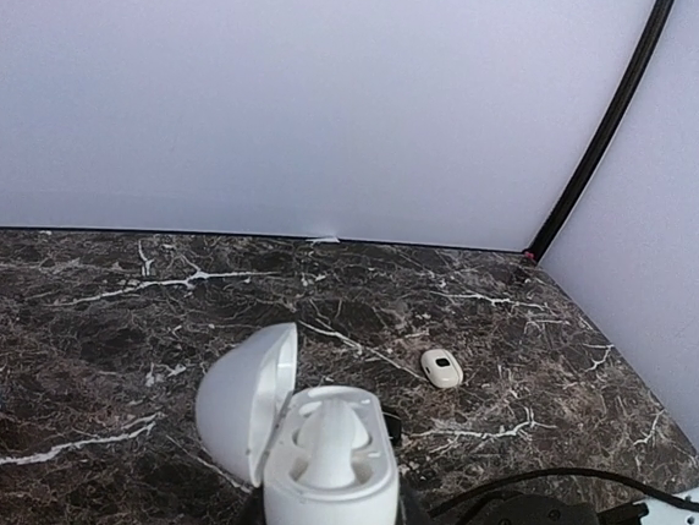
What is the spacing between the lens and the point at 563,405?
0.524 meters

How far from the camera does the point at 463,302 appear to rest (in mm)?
648

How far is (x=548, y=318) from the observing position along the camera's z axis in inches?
28.00

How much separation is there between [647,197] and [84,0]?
1.020 m

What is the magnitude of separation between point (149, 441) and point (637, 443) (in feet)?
2.172

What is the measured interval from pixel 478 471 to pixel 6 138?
662 mm

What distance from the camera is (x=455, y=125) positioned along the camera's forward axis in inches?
25.80

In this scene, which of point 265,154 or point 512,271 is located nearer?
point 265,154

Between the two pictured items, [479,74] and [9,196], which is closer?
[9,196]

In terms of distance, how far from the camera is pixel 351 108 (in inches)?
22.18

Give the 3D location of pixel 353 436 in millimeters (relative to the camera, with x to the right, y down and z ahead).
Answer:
(1, 31, 72)

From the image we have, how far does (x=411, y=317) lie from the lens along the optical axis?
0.566m

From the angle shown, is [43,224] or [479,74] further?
[479,74]

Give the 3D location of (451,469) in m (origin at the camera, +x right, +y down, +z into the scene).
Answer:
(0.106, 0.206, 0.380)

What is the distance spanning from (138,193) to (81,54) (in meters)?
0.203

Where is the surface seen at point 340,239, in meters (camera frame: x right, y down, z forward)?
(-0.015, -0.039, 0.698)

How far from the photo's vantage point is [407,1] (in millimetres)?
489

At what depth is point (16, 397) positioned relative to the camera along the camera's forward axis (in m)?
0.267

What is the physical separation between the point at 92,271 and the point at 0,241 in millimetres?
142

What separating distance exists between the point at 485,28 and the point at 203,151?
1.506 feet

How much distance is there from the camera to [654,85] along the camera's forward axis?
0.702 metres

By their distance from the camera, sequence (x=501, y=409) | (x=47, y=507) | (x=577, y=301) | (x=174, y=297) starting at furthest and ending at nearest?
(x=577, y=301), (x=501, y=409), (x=174, y=297), (x=47, y=507)

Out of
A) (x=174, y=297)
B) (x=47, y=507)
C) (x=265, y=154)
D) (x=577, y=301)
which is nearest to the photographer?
(x=47, y=507)
